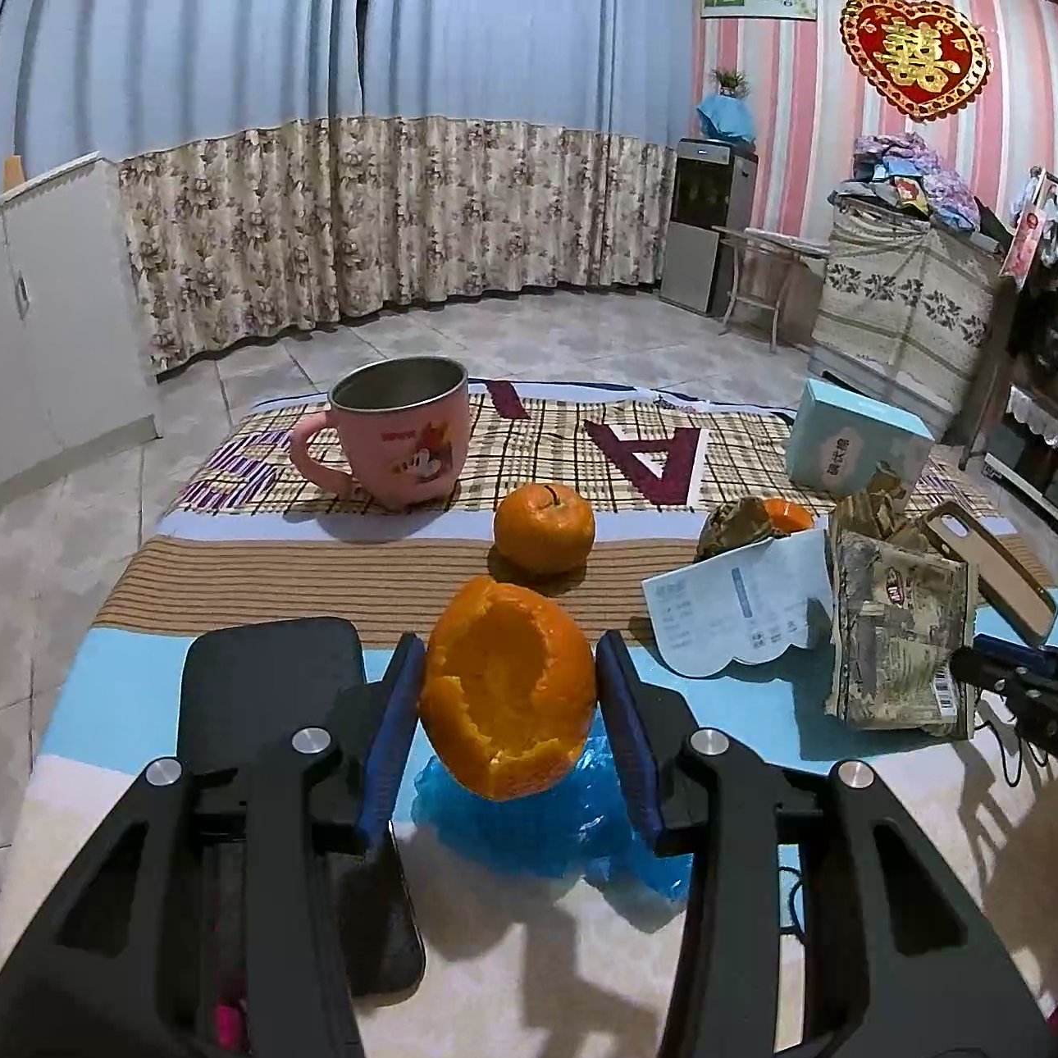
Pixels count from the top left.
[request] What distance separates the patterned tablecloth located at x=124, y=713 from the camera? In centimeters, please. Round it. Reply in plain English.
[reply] The estimated depth of the patterned tablecloth located at x=124, y=713 from the camera is 17 centimeters.
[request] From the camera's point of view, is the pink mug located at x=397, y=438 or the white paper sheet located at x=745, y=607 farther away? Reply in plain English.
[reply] Of the white paper sheet located at x=745, y=607 and the pink mug located at x=397, y=438, the more distant from the viewpoint is the pink mug.
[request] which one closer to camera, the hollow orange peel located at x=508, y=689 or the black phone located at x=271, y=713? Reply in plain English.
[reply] Of the two, the hollow orange peel located at x=508, y=689 and the black phone located at x=271, y=713, the one nearest the camera is the hollow orange peel.
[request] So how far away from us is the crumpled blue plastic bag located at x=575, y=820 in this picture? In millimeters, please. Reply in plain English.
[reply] The crumpled blue plastic bag located at x=575, y=820 lies at roughly 126 millimeters from the camera.
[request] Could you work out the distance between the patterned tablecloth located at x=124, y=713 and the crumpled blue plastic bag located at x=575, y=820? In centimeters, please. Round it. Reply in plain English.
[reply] The segment joining the patterned tablecloth located at x=124, y=713 and the crumpled blue plastic bag located at x=575, y=820 has a length of 19 centimeters.
